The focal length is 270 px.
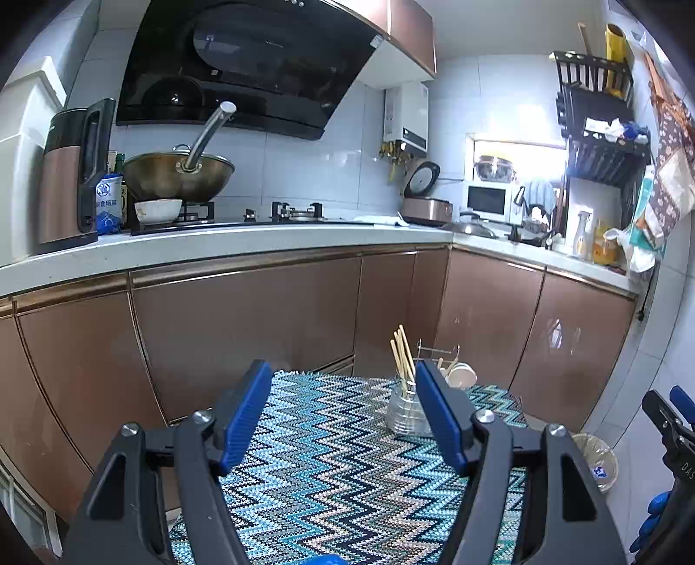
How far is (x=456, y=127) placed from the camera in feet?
4.769

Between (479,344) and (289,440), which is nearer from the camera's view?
(289,440)

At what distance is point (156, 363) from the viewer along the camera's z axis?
39.9 cm

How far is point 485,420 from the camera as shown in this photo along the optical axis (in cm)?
7.4

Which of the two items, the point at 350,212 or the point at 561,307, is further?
the point at 350,212

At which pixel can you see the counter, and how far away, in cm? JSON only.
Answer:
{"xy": [260, 237], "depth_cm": 49.3}

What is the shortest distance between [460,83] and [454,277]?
57.23 inches

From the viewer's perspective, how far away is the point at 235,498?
0.935 ft

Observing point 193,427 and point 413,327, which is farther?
point 413,327

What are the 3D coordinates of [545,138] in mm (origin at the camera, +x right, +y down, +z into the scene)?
(1227, -937, 1067)

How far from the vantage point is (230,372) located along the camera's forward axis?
20.69 inches

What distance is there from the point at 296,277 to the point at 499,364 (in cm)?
99.3

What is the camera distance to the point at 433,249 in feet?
3.331

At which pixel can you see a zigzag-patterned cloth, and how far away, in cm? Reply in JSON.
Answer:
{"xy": [326, 469], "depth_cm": 36.7}

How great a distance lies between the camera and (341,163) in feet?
4.220

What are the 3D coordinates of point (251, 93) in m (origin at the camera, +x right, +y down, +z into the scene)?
(-0.334, -0.716, 0.720)

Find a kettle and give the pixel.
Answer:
(65, 173)

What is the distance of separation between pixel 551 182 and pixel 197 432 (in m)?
1.851

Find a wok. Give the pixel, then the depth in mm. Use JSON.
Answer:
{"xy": [178, 171], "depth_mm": 459}

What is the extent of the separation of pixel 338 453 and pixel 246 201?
976mm

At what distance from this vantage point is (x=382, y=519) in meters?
0.273
